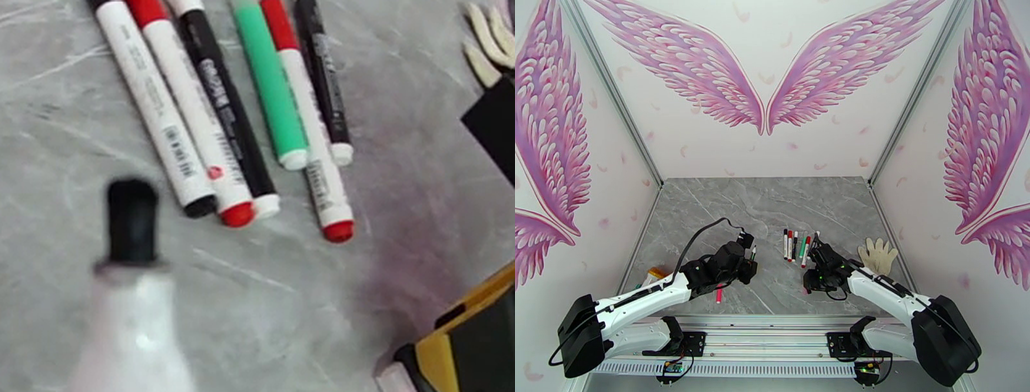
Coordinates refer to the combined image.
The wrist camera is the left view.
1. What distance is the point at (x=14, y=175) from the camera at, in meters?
0.230
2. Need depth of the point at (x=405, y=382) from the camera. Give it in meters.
0.282
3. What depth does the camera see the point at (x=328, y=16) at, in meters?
0.383
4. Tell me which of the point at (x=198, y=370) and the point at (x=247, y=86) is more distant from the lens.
point at (x=247, y=86)
